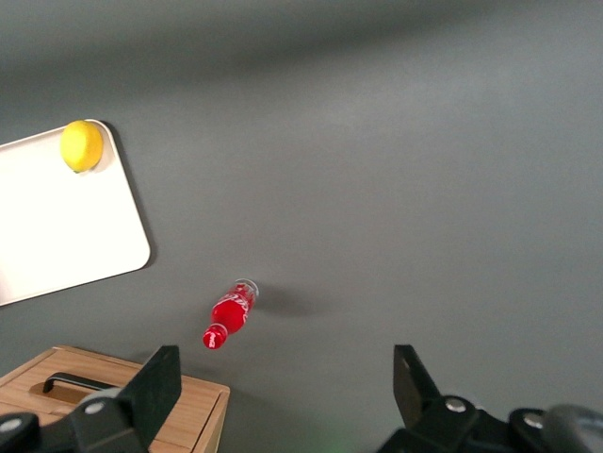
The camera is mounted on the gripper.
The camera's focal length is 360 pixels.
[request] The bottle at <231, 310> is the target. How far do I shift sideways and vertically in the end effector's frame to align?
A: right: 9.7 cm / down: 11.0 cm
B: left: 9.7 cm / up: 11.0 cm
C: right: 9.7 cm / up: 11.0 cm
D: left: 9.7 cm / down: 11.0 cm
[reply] D
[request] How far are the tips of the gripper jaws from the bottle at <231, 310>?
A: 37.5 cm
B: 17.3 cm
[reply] A
